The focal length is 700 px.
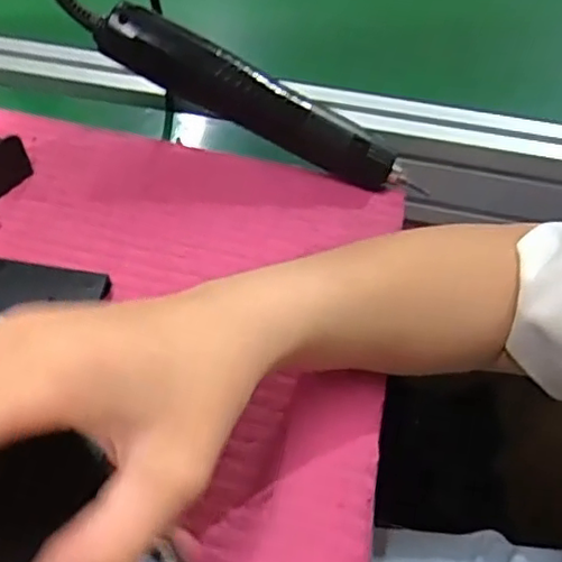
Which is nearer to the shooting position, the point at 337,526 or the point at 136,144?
the point at 337,526

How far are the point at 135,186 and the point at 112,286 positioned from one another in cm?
8.1

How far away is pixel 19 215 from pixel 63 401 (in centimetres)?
24.8

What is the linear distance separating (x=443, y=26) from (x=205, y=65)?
0.969 meters

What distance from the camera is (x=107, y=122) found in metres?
0.500

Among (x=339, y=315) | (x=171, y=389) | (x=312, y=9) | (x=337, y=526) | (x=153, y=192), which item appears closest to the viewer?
(x=171, y=389)

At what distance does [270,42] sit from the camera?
1330 mm

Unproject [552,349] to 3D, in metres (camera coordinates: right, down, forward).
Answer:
(0.130, 0.033, 0.365)

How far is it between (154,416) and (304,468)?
142 mm

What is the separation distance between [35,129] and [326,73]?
998mm

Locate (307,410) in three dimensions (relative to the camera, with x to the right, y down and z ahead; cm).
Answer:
(1.2, 6.3, 35.0)

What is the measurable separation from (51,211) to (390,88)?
3.673 ft

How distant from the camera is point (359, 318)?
0.295 metres

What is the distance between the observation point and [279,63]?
4.533 feet

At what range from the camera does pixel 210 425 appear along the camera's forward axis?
0.704ft

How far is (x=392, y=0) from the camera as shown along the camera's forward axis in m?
1.210

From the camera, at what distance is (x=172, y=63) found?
1.353 feet

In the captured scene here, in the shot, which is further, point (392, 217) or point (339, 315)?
point (392, 217)

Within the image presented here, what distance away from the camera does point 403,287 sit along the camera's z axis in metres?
0.325

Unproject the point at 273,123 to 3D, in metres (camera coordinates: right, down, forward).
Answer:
(-0.006, -0.097, 0.432)

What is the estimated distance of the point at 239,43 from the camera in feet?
4.428

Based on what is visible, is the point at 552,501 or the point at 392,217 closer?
the point at 392,217

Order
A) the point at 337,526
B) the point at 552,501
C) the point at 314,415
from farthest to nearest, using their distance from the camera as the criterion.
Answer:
the point at 552,501 > the point at 314,415 > the point at 337,526
